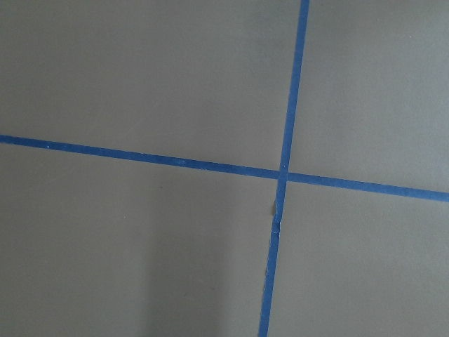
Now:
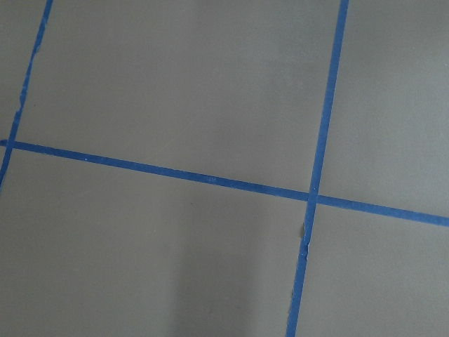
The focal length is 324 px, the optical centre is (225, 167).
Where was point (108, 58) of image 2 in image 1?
[65, 39]
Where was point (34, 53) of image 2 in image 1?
out of view
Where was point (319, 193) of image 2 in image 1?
[289, 170]
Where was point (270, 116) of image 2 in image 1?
[237, 94]
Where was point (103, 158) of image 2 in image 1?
[66, 145]
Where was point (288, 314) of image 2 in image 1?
[263, 292]
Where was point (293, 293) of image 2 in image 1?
[267, 271]
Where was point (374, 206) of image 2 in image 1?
[343, 180]
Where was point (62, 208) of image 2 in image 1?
[26, 199]
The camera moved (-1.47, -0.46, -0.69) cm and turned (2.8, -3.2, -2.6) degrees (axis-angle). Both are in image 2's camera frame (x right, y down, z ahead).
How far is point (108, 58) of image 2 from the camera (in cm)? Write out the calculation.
Same point in image 1: (65, 39)
Lens distortion: small
With the camera's turn undone = (65, 39) rotated by (-2.8, 3.2, 2.6) degrees = (95, 53)
Shift in x = 95 − 108 = -13 px
Pixels from centre = 95 − 225 = -130 px
Depth = (focal length × move right − pixels from centre × move ahead) / shift = (324 × (-1.47) − (-130) × (-0.69)) / (-13) = (-476.28 − 89.7) / (-13) = -565.98 / (-13) = 43.5 cm
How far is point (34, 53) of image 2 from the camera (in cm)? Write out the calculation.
Same point in image 1: out of view, so can't triangulate
Depth ≈ 45.0 cm
